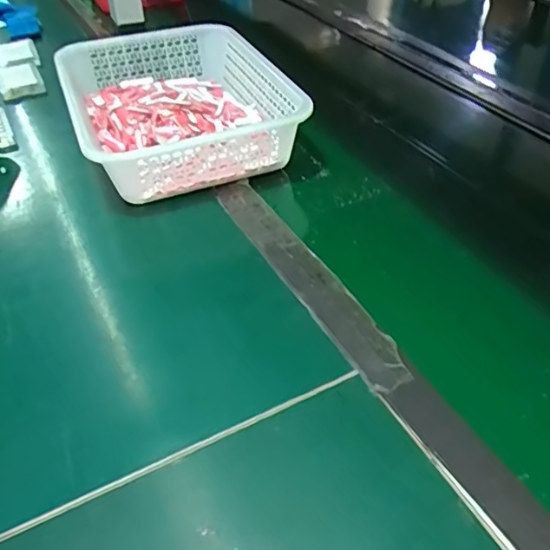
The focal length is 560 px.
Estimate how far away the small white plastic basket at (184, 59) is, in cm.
74.7
